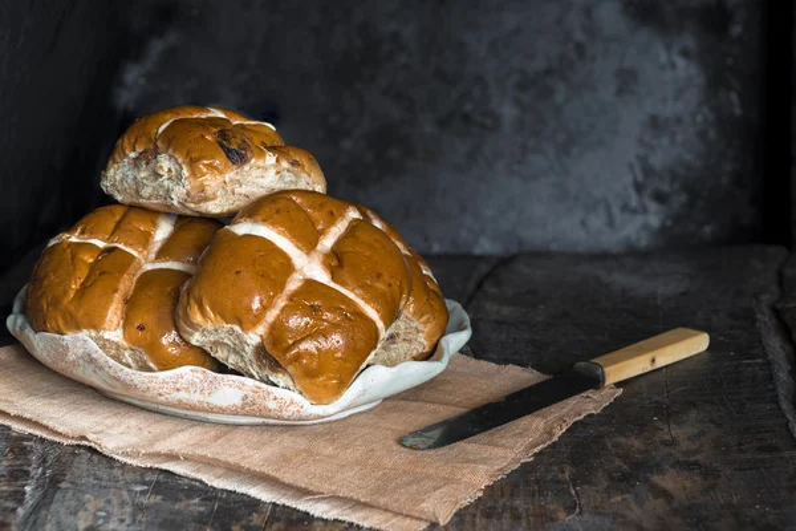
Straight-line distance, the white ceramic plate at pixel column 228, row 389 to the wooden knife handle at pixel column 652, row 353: 25.0 cm.
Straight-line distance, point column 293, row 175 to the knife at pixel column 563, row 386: 16.8 cm.
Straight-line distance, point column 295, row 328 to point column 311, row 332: 0.7 cm.
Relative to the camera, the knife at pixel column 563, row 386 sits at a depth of 79.5 cm.
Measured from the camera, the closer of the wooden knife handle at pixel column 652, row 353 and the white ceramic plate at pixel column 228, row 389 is the white ceramic plate.
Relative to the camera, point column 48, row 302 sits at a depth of 75.4 cm.
